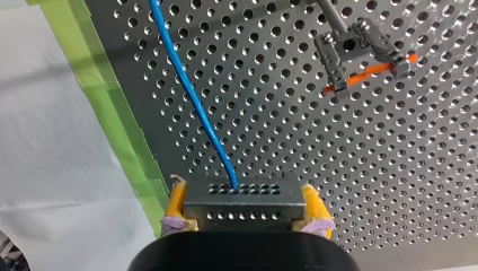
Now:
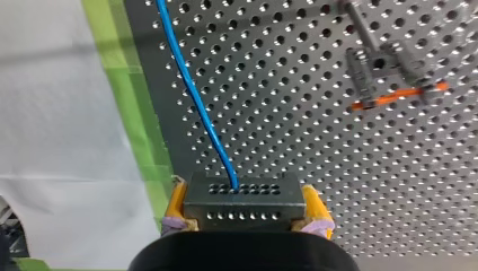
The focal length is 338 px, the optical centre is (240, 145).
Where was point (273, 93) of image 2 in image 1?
[255, 92]
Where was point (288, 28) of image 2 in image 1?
[260, 24]
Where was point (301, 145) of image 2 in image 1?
[291, 141]
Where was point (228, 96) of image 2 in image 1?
[210, 100]
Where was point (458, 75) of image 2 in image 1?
[439, 51]
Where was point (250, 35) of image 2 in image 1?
[223, 36]
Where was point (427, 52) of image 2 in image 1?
[404, 32]
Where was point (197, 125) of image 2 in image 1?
[184, 134]
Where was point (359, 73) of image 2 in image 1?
[327, 57]
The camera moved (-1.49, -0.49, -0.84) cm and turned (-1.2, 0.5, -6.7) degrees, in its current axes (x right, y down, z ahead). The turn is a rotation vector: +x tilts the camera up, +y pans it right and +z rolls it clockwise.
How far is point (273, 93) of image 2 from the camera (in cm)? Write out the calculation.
In image 1: (255, 92)
Lens distortion: small
Without the rotation = (255, 92) rotated by (1.2, -0.5, 6.7) degrees = (259, 87)
Disparity in x = 259 - 273 = -14 px
Pixels from centre = 259 - 240 = 19 px
Depth = (focal length * move right - pixels from centre * move ahead) / disparity = (338 * (-1.49) - 19 * (-0.84)) / (-14) = (-503.62 - (-15.96)) / (-14) = -487.66 / (-14) = 34.8 cm
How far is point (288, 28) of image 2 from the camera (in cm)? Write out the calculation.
In image 1: (260, 24)
Lens distortion: small
Without the rotation = (260, 24) rotated by (1.2, -0.5, 6.7) degrees = (272, 19)
Disparity in x = 272 - 288 = -16 px
Pixels from centre = 272 - 240 = 32 px
Depth = (focal length * move right - pixels from centre * move ahead) / disparity = (338 * (-1.49) - 32 * (-0.84)) / (-16) = (-503.62 - (-26.88)) / (-16) = -476.74 / (-16) = 29.8 cm
